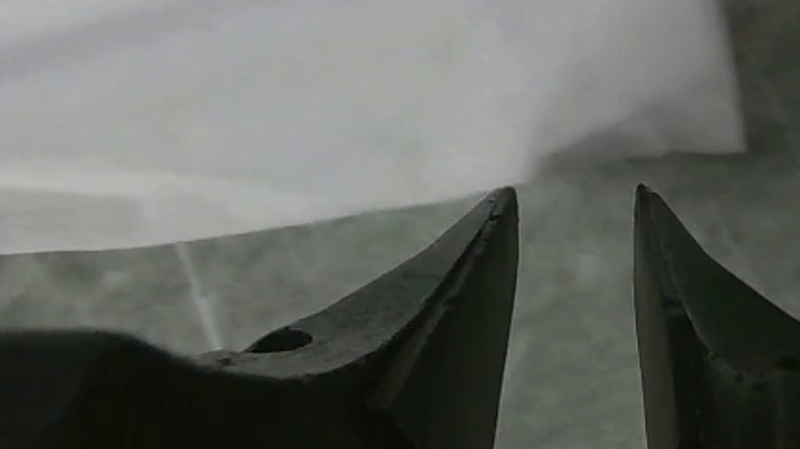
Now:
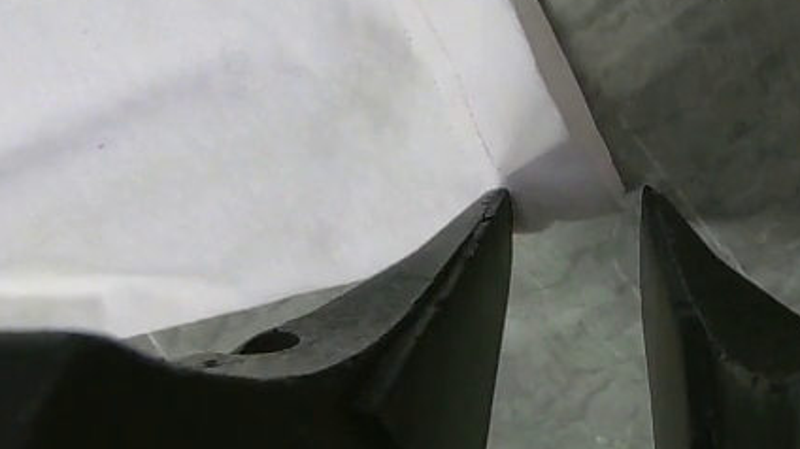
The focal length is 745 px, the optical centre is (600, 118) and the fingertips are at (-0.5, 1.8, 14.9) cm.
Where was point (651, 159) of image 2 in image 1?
[773, 101]
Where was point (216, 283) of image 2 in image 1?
[283, 191]
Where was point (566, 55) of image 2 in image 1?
out of view
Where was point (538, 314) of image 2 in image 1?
[621, 253]
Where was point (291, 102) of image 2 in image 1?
[421, 5]
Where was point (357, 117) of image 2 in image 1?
[489, 29]
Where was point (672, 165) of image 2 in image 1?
[792, 108]
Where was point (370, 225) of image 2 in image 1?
[470, 145]
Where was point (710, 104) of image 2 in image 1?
out of view
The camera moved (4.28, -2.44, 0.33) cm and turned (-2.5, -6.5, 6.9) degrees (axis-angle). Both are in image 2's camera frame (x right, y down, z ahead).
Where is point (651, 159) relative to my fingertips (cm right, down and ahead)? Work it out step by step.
Match in image 1: (773, 101)
Lens distortion: small
Corrected for the turn = (773, 101) rotated by (2.5, 6.5, -6.9) degrees = (860, 41)
Parallax in x = 860 − 651 = 209 px
Pixels from centre = 860 − 600 = 260 px
Depth = (focal length × move right − pixels from centre × move ahead) ÷ parallax = (745 × 4.28 − 260 × 0.33) ÷ 209 = (3188.6 − 85.8) ÷ 209 = 3102.8 ÷ 209 = 14.8 cm
Right of the camera = (x − centre x) × depth ÷ focal length = (651 − 600) × 14.8 ÷ 745 = 1.0 cm
Down from the camera = (y − centre y) × depth ÷ focal length = (159 − 118) × 14.8 ÷ 745 = 0.8 cm
Offset = (right, down, depth) − fingertips = (1.0, 0.8, 14.8) − (-0.5, 1.8, 14.9) = (1.5, -1.0, -0.1) cm
Between the fingers? maybe
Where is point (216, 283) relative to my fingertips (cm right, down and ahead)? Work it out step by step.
Match in image 1: (283, 191)
Lens distortion: small
Corrected for the turn = (283, 191) rotated by (2.5, 6.5, -6.9) degrees = (388, 187)
Parallax in x = 388 − 216 = 172 px
Pixels from centre = 388 − 600 = -212 px
Depth = (focal length × move right − pixels from centre × move ahead) ÷ parallax = (745 × 4.28 − (-212) × 0.33) ÷ 172 = (3188.6 − (-69.96)) ÷ 172 = 3258.56 ÷ 172 = 18.9 cm
Right of the camera = (x − centre x) × depth ÷ focal length = (216 − 600) × 18.9 ÷ 745 = -9.7 cm
Down from the camera = (y − centre y) × depth ÷ focal length = (283 − 118) × 18.9 ÷ 745 = 4.2 cm
Offset = (right, down, depth) − fingertips = (-9.7, 4.2, 18.9) − (-0.5, 1.8, 14.9) = (-9.2, 2.4, 4.0) cm
Between the fingers? no
